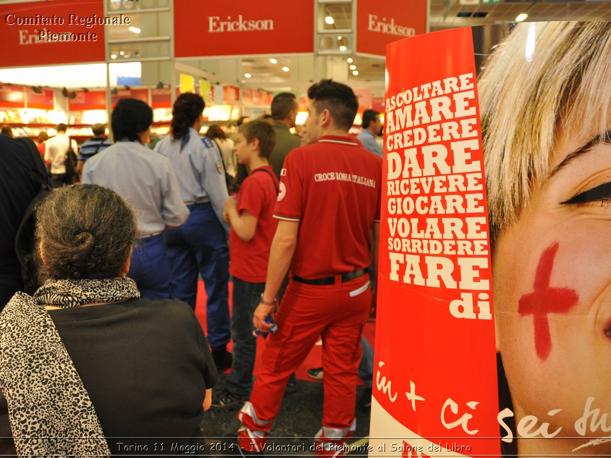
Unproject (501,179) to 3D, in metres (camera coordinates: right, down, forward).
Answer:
(0.44, -0.11, 1.19)

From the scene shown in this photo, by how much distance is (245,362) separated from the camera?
9.42 feet

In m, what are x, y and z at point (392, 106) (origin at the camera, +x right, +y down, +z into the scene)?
(0.23, -0.32, 1.38)

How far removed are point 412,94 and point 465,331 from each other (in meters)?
0.59

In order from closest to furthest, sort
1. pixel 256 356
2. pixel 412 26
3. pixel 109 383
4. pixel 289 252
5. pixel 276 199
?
pixel 109 383 → pixel 289 252 → pixel 276 199 → pixel 256 356 → pixel 412 26

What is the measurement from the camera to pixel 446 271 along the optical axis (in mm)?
1241

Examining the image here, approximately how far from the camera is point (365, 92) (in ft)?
26.3

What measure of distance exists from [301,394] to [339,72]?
36.6ft

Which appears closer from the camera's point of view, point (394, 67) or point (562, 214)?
point (562, 214)

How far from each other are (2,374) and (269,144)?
1965mm

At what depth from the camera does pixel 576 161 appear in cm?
113

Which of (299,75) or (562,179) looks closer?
(562,179)

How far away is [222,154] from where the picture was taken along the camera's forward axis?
6705 millimetres

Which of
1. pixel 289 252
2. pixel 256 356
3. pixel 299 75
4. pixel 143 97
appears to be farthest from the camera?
pixel 299 75

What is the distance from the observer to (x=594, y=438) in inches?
47.1

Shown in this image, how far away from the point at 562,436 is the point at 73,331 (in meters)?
1.12

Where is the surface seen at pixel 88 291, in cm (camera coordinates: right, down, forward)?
(-49, 14, 115)

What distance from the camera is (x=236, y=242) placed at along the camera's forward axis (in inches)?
110

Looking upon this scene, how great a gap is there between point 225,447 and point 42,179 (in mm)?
1525

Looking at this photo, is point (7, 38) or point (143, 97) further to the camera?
point (143, 97)

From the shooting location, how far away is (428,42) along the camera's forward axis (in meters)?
1.26

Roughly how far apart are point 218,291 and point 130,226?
205cm

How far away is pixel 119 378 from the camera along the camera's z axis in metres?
1.11
